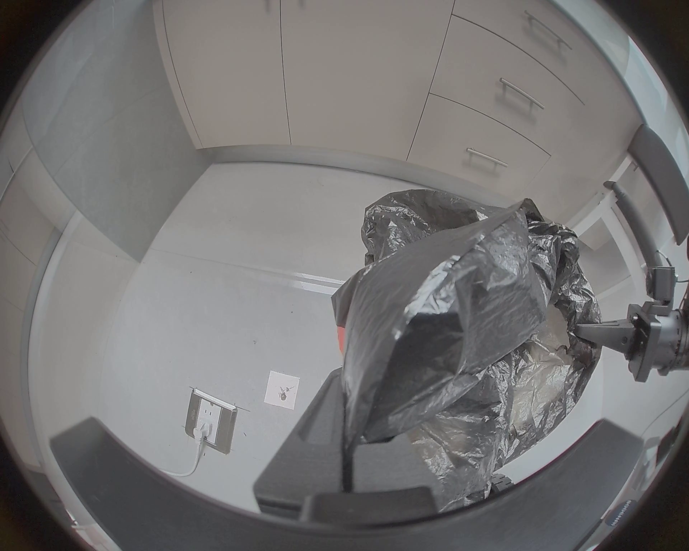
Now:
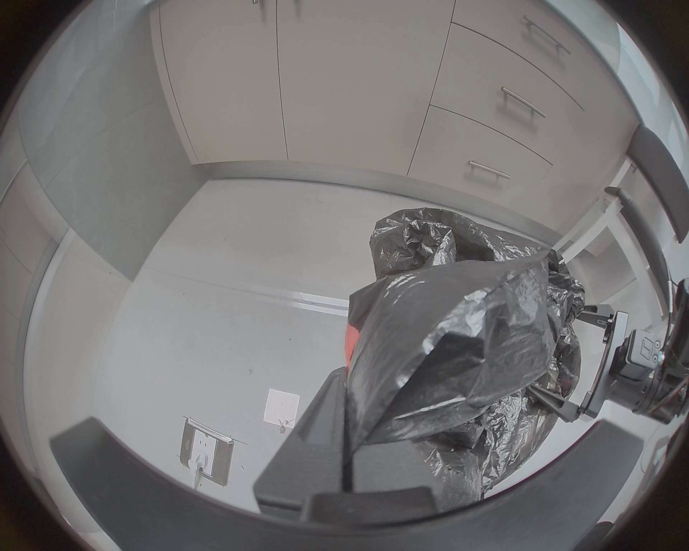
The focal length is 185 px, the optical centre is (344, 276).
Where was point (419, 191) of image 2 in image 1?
[419, 176]
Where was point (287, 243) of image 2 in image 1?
[290, 223]
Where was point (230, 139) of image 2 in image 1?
[235, 124]
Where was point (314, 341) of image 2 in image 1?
[314, 314]
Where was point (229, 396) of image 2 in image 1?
[234, 365]
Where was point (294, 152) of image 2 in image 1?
[296, 136]
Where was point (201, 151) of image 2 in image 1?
[205, 136]
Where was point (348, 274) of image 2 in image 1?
[347, 253]
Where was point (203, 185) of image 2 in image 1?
[207, 169]
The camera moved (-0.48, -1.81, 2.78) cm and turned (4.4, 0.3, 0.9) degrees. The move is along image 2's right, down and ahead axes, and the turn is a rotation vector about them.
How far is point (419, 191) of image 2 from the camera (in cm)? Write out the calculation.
Same point in image 1: (419, 176)
Lens distortion: too large to triangulate
Estimated depth ≈ 59.9 cm
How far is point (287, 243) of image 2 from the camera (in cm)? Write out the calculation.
Same point in image 1: (290, 223)
Lens distortion: small
Corrected for the turn = (290, 223) rotated by (-4.4, -0.3, -0.9) degrees = (289, 239)
Shift in y = 239 − 243 = -4 px, too small to triangulate
Estimated depth ≈ 49.0 cm
